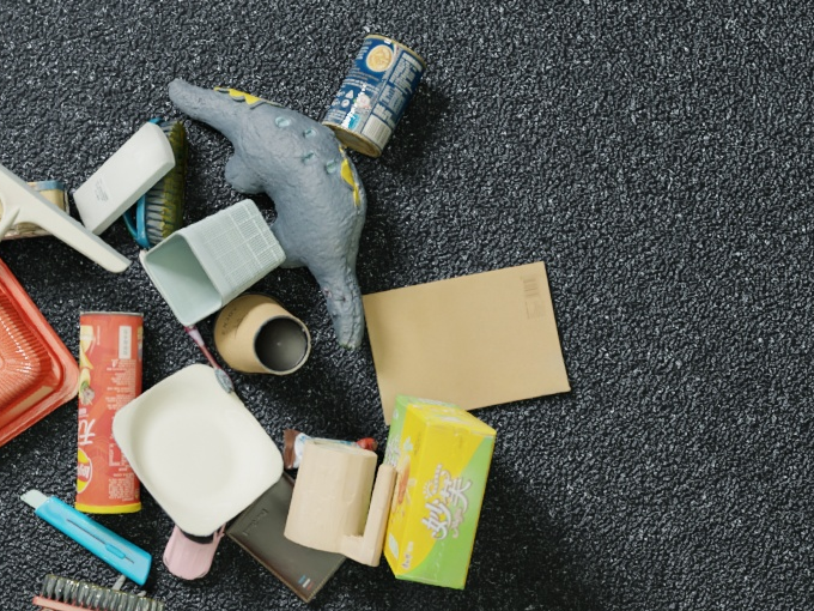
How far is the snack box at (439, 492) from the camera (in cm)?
112.3
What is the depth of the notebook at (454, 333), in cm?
123.2
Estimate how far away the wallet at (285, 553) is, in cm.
122.0
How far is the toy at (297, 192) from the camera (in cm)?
118.9
